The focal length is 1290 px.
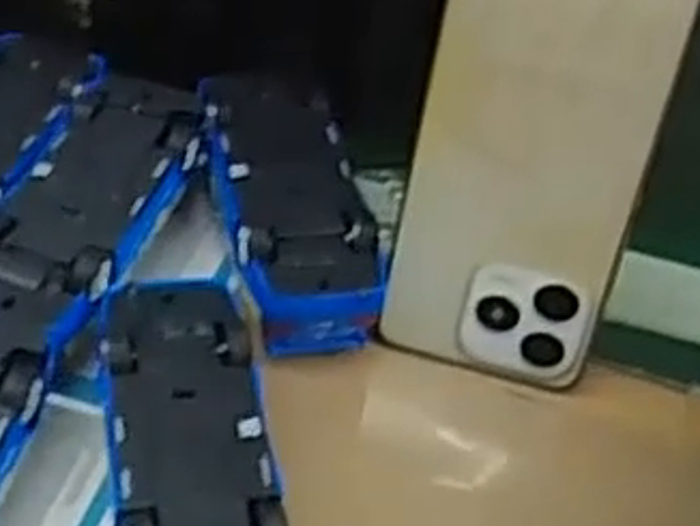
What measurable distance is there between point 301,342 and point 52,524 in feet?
0.374

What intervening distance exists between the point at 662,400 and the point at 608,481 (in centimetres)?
4.4

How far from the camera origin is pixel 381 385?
0.474m

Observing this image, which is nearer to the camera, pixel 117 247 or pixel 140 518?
pixel 140 518

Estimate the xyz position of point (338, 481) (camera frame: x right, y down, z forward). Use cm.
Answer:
(-0.4, 7.4, 43.6)

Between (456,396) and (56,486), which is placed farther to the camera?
(456,396)

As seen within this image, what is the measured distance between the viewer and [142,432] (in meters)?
0.399

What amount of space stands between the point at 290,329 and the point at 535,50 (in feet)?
0.432

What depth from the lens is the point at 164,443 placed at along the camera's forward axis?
1.301ft

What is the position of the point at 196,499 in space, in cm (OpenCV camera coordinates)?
(-4.6, 7.1, 38.2)

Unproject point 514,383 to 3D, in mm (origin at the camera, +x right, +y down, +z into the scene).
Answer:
(60, 44, 482)

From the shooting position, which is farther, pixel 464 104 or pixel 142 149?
pixel 142 149

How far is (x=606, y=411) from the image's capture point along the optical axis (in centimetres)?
46.9

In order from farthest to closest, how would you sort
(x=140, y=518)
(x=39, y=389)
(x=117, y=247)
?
(x=117, y=247), (x=39, y=389), (x=140, y=518)

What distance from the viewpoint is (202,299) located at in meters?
0.444

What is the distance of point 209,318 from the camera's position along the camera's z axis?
1.432 feet

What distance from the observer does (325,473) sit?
1.439ft

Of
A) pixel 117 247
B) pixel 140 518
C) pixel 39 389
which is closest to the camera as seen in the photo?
pixel 140 518

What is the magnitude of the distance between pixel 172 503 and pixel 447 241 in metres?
0.145

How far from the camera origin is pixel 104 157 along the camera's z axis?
1.589 feet

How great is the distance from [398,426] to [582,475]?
65 mm

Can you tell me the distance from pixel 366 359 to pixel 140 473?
0.120 metres

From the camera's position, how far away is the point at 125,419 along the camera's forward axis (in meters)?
0.401
